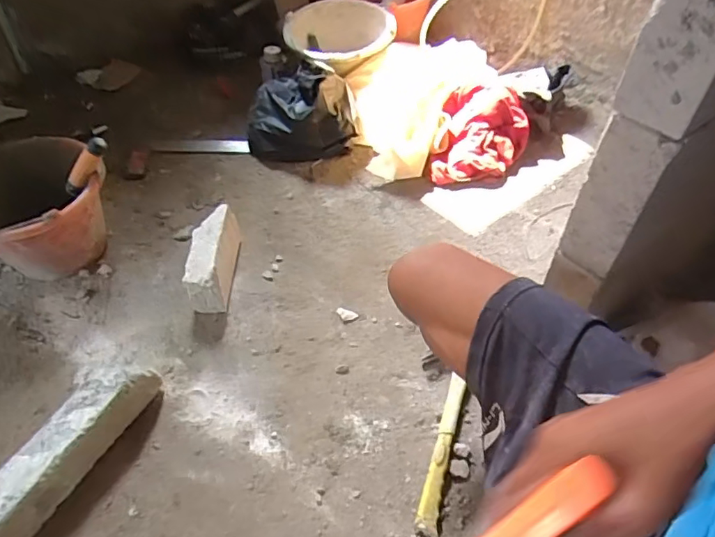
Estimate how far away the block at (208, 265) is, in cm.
90.1
